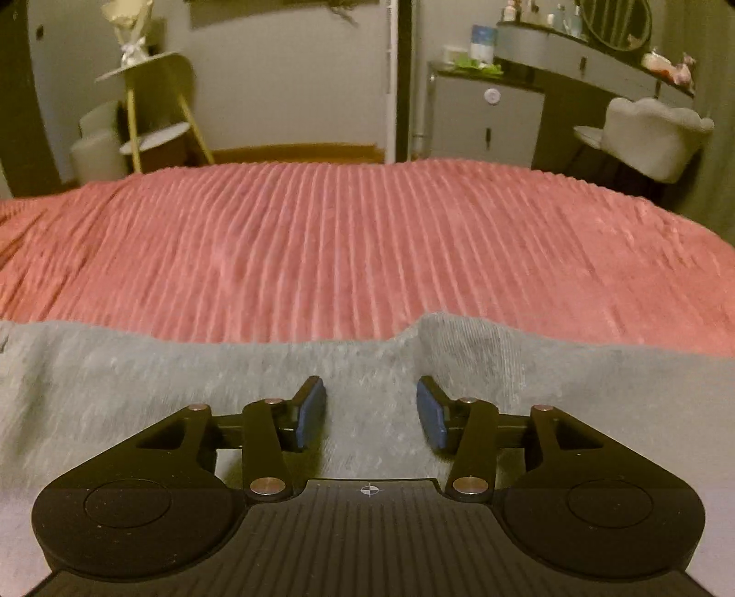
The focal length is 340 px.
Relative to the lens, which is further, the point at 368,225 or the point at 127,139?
the point at 127,139

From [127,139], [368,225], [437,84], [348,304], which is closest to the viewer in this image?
[348,304]

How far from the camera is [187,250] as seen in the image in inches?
10.02

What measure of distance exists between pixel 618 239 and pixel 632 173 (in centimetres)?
147.6

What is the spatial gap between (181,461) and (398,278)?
0.182 metres

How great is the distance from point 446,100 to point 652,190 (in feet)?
3.770

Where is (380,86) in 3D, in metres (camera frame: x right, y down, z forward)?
(0.040, -1.047, 1.406)

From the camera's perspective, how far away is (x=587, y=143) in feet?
3.592

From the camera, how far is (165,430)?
7.7 cm

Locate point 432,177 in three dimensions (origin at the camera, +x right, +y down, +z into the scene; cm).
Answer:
(6.0, -12.9, 32.5)

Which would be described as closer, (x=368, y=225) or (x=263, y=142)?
(x=368, y=225)

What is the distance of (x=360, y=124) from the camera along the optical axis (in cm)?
154.8

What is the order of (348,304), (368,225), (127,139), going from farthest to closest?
(127,139) → (368,225) → (348,304)

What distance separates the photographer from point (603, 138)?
99.1 centimetres

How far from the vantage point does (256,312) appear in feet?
0.689

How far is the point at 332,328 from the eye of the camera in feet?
0.659

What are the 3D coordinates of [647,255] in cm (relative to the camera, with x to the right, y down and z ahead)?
(27.1, -4.9, 25.4)

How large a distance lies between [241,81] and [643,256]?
5.985 ft

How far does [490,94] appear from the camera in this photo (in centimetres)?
105.4

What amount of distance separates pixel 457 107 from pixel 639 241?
3.553 feet

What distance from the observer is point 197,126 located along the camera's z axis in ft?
4.968

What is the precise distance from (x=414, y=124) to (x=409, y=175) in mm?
1189

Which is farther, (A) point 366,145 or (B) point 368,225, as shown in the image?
(A) point 366,145
